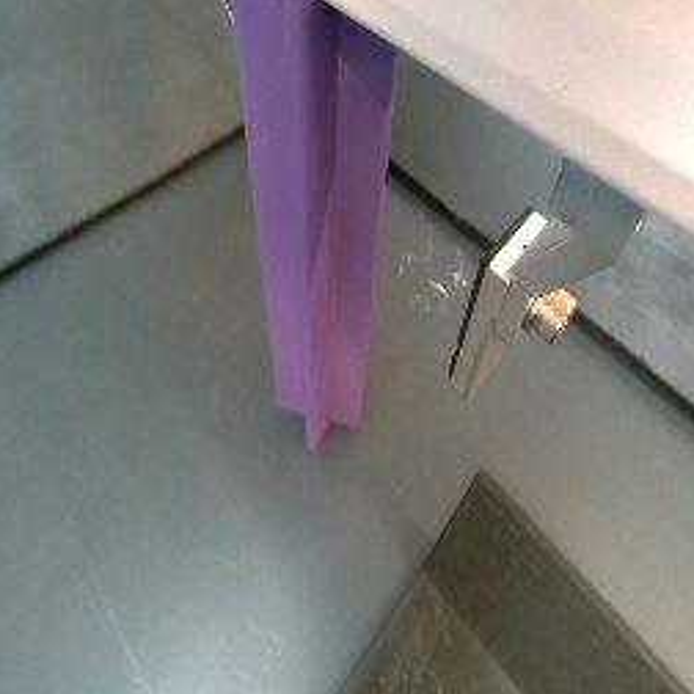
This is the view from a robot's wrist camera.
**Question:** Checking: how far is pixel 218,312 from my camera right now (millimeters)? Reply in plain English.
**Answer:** The camera sees pixel 218,312 at a depth of 246 millimeters.

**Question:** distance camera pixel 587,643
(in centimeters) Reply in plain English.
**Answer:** The distance between the lens and pixel 587,643 is 14.9 centimeters.

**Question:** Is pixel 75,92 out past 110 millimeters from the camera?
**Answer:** yes

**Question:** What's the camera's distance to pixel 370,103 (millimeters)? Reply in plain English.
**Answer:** The range from the camera to pixel 370,103 is 119 millimeters.

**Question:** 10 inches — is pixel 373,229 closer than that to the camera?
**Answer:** yes

